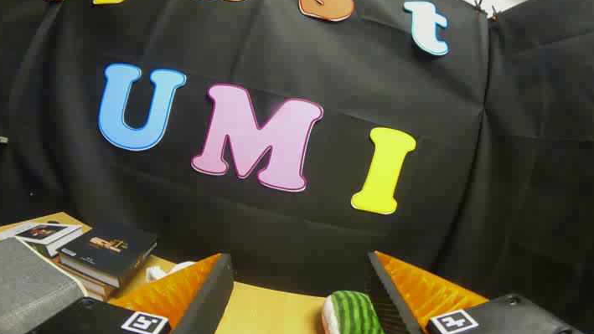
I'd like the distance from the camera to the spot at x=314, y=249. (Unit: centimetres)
91.6 centimetres.
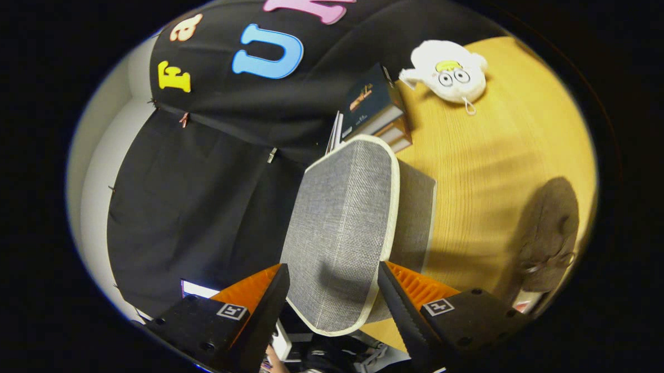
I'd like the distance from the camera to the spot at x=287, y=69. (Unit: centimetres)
62.7 centimetres.
